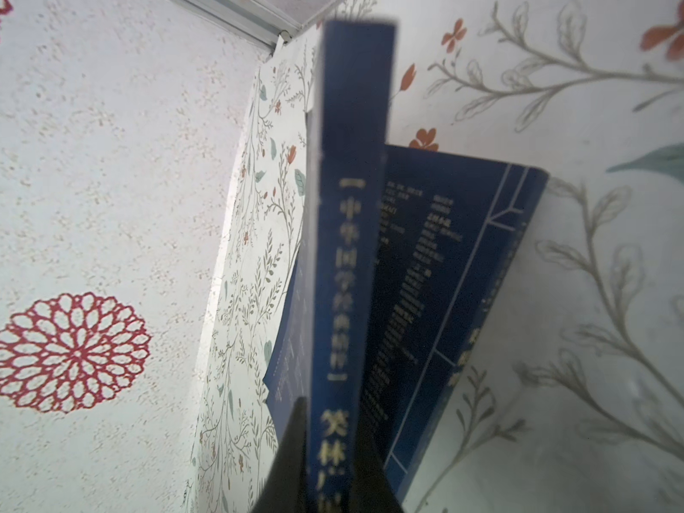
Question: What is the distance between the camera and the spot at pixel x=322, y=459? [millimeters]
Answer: 61 mm.

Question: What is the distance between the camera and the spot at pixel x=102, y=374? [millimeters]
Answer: 405 mm.

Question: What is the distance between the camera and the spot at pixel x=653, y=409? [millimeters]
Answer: 76 mm.

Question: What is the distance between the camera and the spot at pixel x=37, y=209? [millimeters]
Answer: 319 mm.

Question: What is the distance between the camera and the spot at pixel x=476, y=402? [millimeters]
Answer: 110 mm.

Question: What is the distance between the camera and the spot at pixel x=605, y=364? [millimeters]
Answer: 84 mm.

